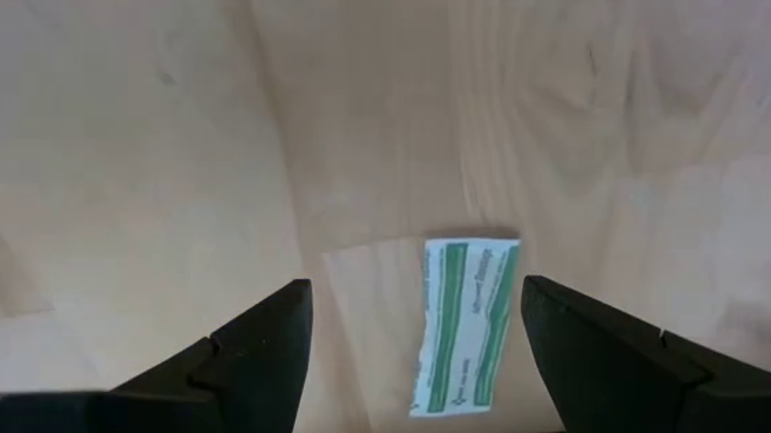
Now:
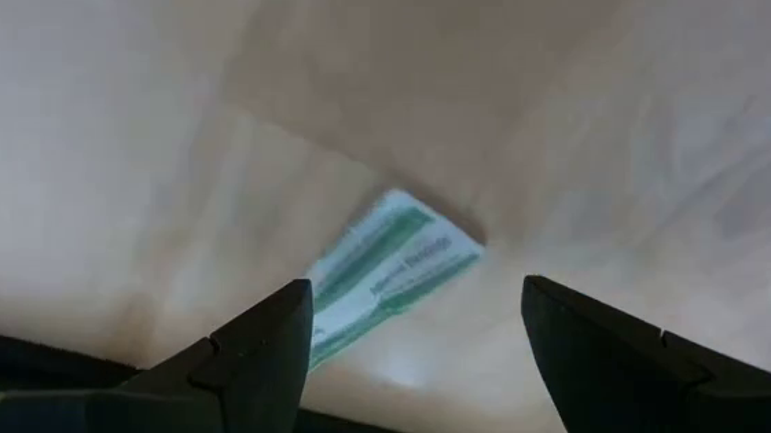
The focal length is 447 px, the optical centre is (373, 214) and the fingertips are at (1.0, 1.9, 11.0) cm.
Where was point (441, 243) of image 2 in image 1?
[487, 253]
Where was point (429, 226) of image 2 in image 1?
[470, 247]
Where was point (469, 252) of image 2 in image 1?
[509, 246]
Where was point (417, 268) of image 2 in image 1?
[487, 279]
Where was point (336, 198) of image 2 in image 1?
[402, 267]
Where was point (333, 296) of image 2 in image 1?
[451, 331]
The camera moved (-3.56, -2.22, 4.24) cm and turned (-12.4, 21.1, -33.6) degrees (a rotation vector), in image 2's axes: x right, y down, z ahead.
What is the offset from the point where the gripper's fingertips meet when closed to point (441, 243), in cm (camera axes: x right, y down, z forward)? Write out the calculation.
Same point in image 1: (487, 253)
Lens distortion: small
With the camera's turn undone = (487, 253) rotated by (12.4, -21.1, 33.6) degrees = (316, 169)
Disparity in x = 316 - 441 = -125 px
Pixels from centre = 316 - 373 = -57 px
Depth = (focal length · move right - pixels from centre · move ahead) / disparity = (447 · (-3.56) - (-57) · 4.24) / (-125) = (-1591.32 - (-241.68)) / (-125) = -1349.64 / (-125) = 10.8 cm
Right of the camera = (x - centre x) · depth / focal length = (441 - 373) · 10.8 / 447 = 1.6 cm
Down from the camera = (y - centre y) · depth / focal length = (243 - 214) · 10.8 / 447 = 0.7 cm
From the fingertips = (right, down, depth) - fingertips = (1.6, 0.7, 10.8) - (1.0, 1.9, 11.0) = (0.6, -1.2, -0.2) cm
Between the fingers? maybe
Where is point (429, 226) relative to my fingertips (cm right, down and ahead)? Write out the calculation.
Same point in image 1: (470, 247)
Lens distortion: small
With the camera's turn undone = (470, 247) rotated by (12.4, -21.1, 33.6) degrees = (306, 155)
Disparity in x = 306 - 429 = -123 px
Pixels from centre = 306 - 373 = -67 px
Depth = (focal length · move right - pixels from centre · move ahead) / disparity = (447 · (-3.56) - (-67) · 4.24) / (-123) = (-1591.32 - (-284.08)) / (-123) = -1307.24 / (-123) = 10.6 cm
Right of the camera = (x - centre x) · depth / focal length = (429 - 373) · 10.6 / 447 = 1.3 cm
Down from the camera = (y - centre y) · depth / focal length = (226 - 214) · 10.6 / 447 = 0.3 cm
From the fingertips = (right, down, depth) - fingertips = (1.3, 0.3, 10.6) - (1.0, 1.9, 11.0) = (0.3, -1.6, -0.4) cm
Between the fingers? maybe
